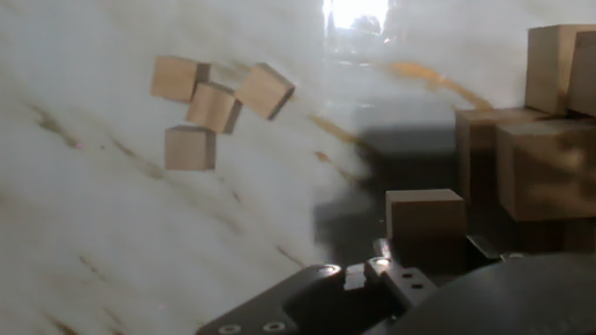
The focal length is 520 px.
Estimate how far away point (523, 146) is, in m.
0.290
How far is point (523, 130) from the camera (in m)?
0.300
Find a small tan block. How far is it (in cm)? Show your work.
Pixel: (265, 92)
Opposite edges: (247, 78), (282, 105)
Size in the image = sqrt((282 - 247)^2 + (105 - 78)^2) = 44 px
Actual size ≈ 3.1 cm
Depth = focal length * actual size / size in the image = 520 * 3.1 / 44 = 36.6 cm
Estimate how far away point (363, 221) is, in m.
0.413
